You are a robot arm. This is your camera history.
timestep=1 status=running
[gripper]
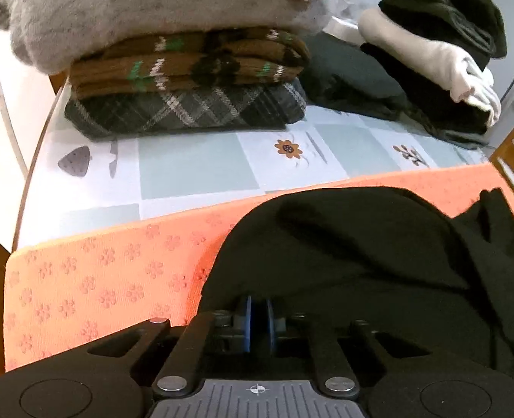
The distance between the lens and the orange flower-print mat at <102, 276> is 155 mm.
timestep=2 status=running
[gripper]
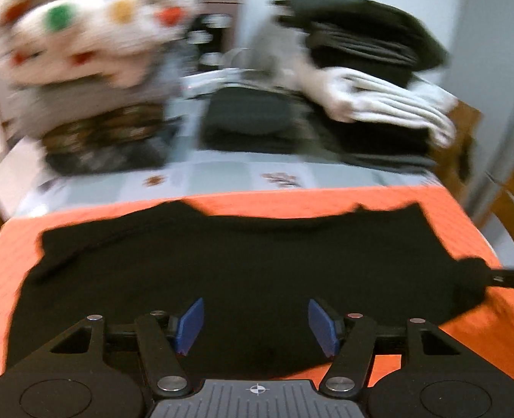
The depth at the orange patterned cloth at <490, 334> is 247 mm.
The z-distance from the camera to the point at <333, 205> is 411 mm.
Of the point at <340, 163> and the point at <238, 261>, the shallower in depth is the point at <238, 261>.
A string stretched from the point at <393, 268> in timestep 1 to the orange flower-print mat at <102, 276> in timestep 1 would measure 198 mm.
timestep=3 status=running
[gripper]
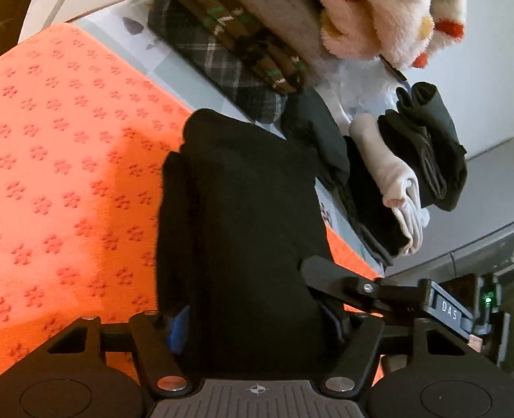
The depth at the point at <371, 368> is 63 mm.
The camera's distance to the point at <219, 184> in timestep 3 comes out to 157 mm.
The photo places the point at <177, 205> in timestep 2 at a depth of 315 mm.
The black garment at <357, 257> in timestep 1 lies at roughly 186 mm from the camera.
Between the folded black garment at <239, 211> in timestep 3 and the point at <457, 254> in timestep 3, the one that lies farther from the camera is the point at <457, 254> in timestep 3.
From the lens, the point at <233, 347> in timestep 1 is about 95 mm away.
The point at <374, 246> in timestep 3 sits 634 mm from the camera.
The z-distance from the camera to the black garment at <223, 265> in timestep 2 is 289 mm.
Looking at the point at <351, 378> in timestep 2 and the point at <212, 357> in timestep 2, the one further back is the point at <212, 357> in timestep 2.
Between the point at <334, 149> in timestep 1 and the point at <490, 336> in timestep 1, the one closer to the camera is the point at <490, 336> in timestep 1.
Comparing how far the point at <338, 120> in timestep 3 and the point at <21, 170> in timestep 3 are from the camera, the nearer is the point at <21, 170> in timestep 3.
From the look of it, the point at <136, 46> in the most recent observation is 245 mm from the camera.
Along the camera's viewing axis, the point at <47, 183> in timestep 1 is 187 mm out.
